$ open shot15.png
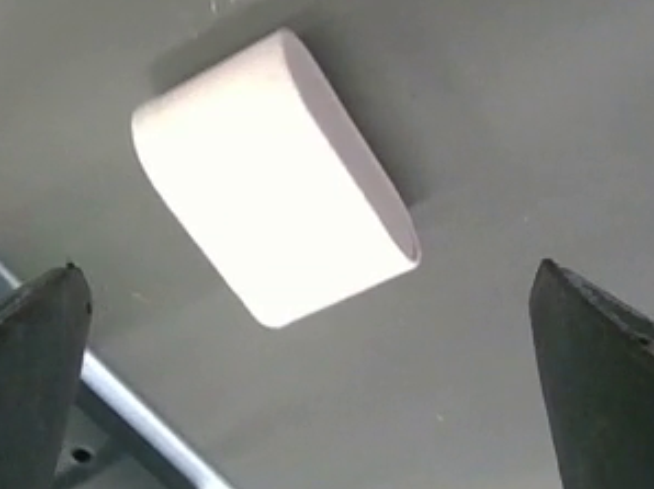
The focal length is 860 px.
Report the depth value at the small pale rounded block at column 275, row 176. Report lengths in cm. 20.4 centimetres
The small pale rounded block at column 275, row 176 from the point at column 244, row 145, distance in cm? 1.0 centimetres
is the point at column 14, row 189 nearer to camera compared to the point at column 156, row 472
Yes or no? yes
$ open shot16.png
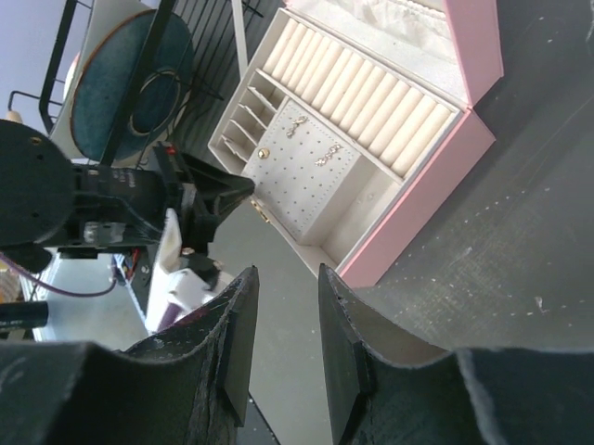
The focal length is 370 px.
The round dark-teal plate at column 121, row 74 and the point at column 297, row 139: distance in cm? 21.2 centimetres
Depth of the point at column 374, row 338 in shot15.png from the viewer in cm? 27.5 centimetres
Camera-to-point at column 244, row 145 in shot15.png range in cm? 20.0 centimetres
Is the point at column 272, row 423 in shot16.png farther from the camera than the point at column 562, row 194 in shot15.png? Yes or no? yes
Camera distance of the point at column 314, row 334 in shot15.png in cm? 27.4 centimetres
